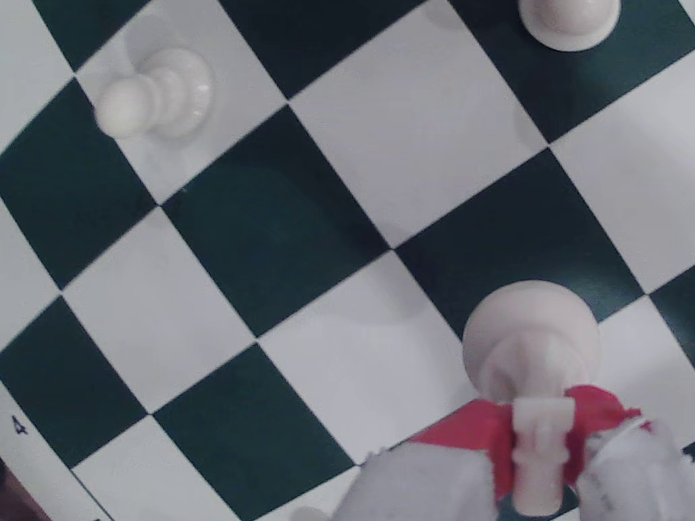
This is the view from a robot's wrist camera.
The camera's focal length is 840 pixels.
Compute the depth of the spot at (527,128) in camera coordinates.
6.1 in.
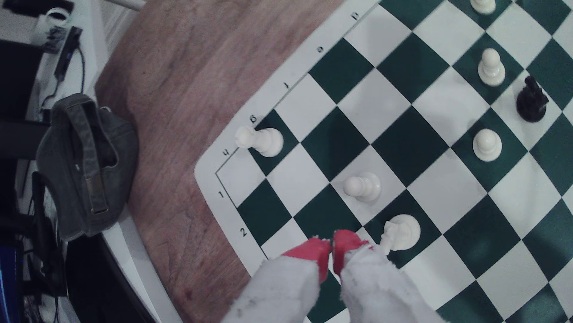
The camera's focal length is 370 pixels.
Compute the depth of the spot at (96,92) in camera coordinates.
17.5 in.
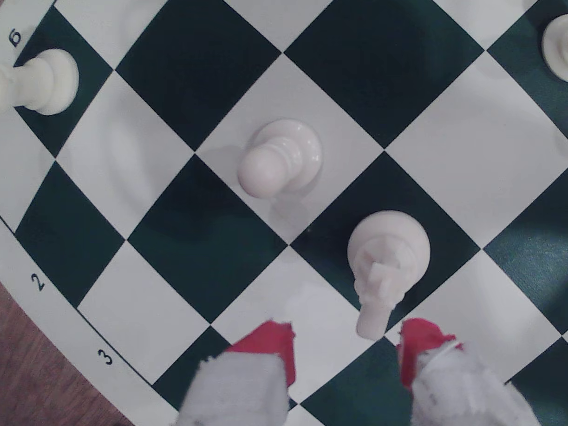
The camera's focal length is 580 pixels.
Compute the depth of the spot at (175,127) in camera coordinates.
6.2 in.
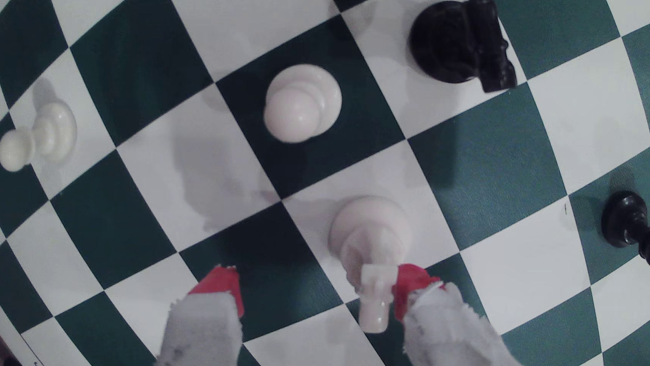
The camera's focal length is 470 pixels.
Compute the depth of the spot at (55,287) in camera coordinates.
5.7 in.
